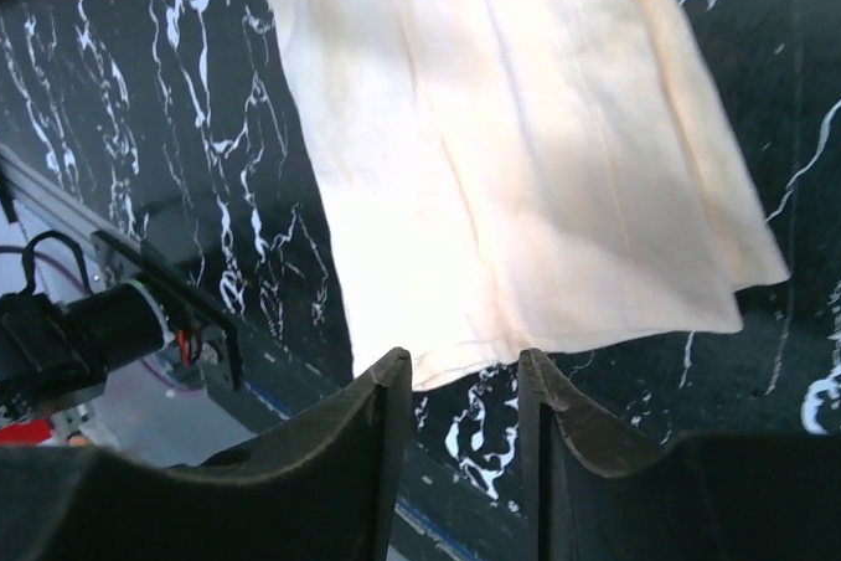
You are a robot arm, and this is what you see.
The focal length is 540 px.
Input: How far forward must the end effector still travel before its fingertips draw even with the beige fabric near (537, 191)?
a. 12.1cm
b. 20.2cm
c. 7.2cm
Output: c.
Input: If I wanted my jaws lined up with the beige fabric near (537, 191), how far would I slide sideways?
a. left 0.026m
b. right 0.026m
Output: b.
